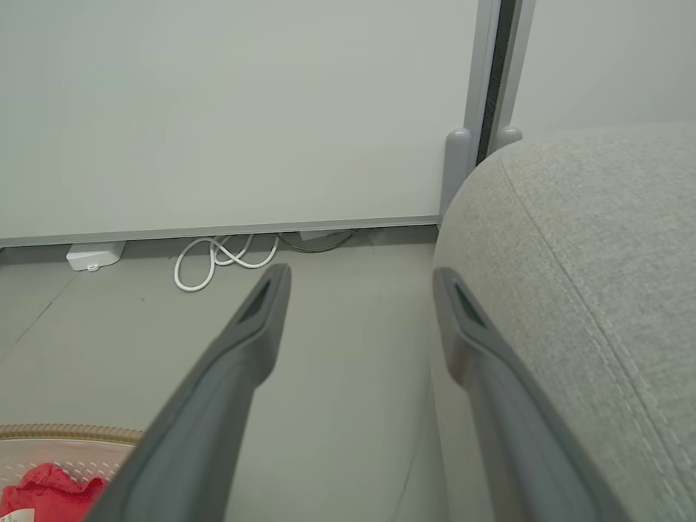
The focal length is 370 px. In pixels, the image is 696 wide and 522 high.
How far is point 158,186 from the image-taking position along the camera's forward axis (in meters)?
0.635

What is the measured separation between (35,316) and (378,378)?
627 millimetres

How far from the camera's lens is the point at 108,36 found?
486 mm

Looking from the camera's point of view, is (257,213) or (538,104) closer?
(538,104)

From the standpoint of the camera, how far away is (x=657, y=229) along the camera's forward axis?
0.539ft

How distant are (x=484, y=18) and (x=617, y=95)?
0.800ft

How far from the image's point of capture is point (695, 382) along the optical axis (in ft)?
0.372

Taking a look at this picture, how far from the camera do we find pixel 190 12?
46.8 centimetres

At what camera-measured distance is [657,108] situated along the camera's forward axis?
0.525m

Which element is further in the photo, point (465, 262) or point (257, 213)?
point (257, 213)

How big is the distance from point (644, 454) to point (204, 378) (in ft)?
0.453

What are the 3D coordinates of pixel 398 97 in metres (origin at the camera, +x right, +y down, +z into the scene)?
(0.074, -0.244, 0.534)

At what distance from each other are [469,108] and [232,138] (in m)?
0.373

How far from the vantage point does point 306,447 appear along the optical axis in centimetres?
45.0

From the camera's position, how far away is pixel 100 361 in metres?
0.570

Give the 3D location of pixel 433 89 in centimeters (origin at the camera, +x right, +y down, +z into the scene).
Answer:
(12.5, -25.4, 52.4)

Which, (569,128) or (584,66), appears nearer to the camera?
(584,66)

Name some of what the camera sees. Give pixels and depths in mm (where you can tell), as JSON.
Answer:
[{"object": "white adapter", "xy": [92, 253], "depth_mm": 736}, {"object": "seat", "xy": [671, 290], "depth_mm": 139}, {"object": "coiled white cord", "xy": [219, 257]}]
